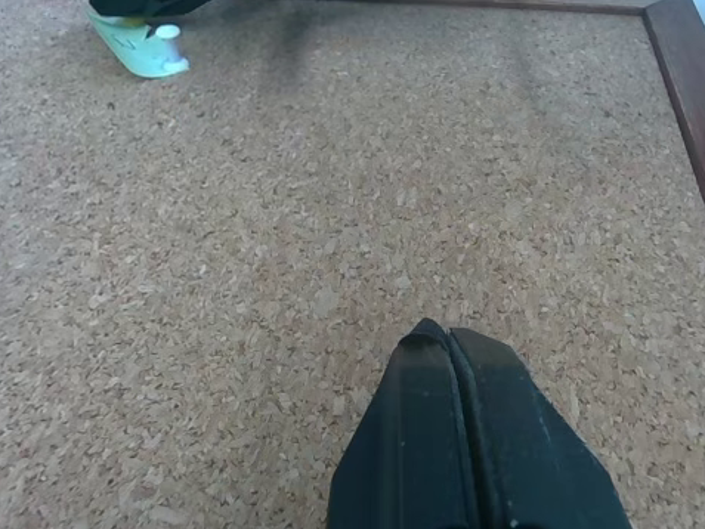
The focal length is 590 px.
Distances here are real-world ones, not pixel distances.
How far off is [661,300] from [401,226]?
57mm

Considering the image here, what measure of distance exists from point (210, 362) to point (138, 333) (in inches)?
0.68

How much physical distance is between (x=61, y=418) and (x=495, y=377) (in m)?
0.076

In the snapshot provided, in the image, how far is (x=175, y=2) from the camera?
0.197 meters

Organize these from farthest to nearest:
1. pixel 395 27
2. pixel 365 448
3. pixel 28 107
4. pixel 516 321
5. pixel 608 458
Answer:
pixel 395 27 → pixel 28 107 → pixel 516 321 → pixel 608 458 → pixel 365 448

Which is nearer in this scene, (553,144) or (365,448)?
(365,448)

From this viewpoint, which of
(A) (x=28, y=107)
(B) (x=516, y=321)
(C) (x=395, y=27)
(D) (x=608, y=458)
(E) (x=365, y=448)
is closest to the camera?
(E) (x=365, y=448)

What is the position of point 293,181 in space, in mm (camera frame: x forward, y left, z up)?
(146, 14, 20)

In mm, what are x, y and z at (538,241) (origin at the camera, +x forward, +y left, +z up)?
(126, -41, 5)

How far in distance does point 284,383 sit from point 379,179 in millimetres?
60

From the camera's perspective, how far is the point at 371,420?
7.4cm

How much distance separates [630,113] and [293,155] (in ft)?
0.307

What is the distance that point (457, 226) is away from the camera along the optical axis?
0.131 m

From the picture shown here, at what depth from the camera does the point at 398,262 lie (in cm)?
12.5

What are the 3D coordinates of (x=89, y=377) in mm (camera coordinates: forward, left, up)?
(110, 48, -21)

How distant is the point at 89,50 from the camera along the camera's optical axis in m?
0.201

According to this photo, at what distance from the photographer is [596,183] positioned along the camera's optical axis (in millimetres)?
139

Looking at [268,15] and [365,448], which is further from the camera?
[268,15]

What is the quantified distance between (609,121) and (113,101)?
0.463ft

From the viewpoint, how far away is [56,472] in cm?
9.7

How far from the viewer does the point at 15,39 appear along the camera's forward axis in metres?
0.210

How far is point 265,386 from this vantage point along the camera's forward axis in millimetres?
106

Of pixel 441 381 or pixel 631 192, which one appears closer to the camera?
pixel 441 381
